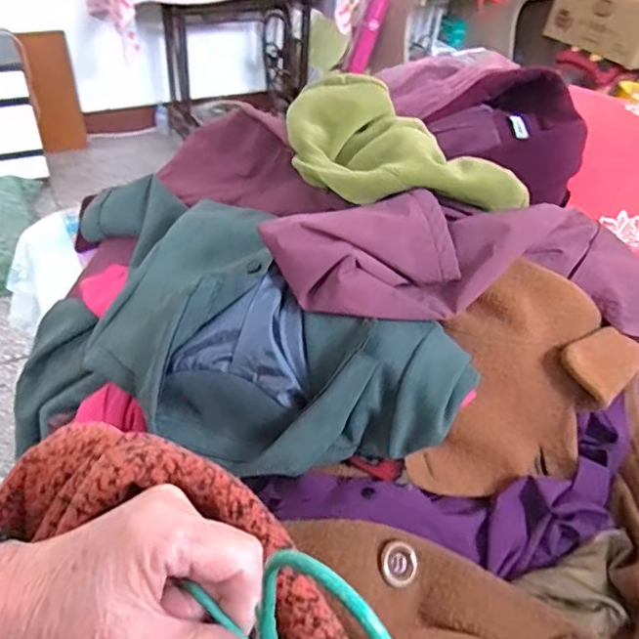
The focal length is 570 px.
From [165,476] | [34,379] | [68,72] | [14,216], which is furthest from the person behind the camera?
[68,72]

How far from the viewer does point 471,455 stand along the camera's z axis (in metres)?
0.676

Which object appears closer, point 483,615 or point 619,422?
point 483,615

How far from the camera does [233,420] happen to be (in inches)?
23.45

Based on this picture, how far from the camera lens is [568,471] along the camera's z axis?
2.236 ft

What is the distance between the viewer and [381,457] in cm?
59.1

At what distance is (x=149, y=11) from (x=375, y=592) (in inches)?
98.82

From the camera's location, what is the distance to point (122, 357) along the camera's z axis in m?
0.629

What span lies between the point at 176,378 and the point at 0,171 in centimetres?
194.5

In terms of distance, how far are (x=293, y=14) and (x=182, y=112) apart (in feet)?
2.112

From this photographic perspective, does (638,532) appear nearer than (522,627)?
No

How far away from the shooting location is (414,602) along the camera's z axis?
1.801 feet

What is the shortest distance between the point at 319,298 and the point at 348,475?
185mm

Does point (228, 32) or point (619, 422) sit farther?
point (228, 32)

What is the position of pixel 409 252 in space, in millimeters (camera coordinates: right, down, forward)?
(92, -68, 586)

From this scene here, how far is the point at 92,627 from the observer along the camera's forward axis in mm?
210

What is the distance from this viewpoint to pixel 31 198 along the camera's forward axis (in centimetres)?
220.9

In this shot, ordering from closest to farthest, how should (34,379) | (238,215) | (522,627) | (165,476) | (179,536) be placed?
(179,536)
(165,476)
(522,627)
(238,215)
(34,379)

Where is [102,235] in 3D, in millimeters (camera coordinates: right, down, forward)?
(-376, -145, 995)

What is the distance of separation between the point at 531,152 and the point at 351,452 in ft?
1.479

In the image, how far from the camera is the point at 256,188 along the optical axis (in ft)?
3.015

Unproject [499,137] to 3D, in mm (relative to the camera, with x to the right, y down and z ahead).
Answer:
(257, -259, 818)

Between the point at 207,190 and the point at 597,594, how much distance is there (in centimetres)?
81.4
